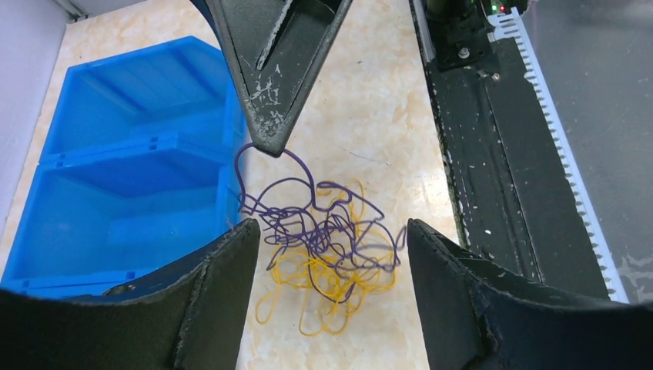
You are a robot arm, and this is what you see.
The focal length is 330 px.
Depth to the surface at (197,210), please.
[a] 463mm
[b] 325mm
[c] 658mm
[a] 463mm
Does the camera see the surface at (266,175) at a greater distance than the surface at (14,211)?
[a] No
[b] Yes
[a] No
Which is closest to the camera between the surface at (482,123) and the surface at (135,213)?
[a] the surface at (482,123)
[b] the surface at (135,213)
[a] the surface at (482,123)
